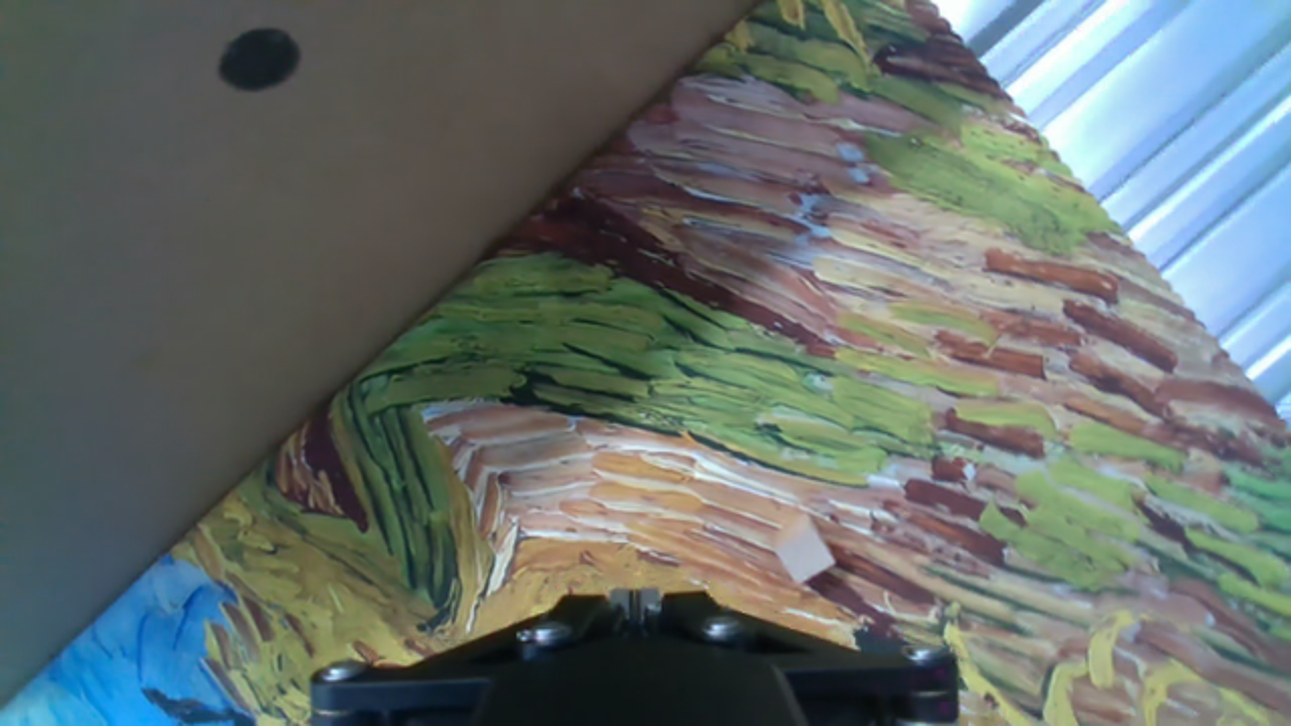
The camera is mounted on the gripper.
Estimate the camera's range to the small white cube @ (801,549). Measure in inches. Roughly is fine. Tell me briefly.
15 inches, roughly.
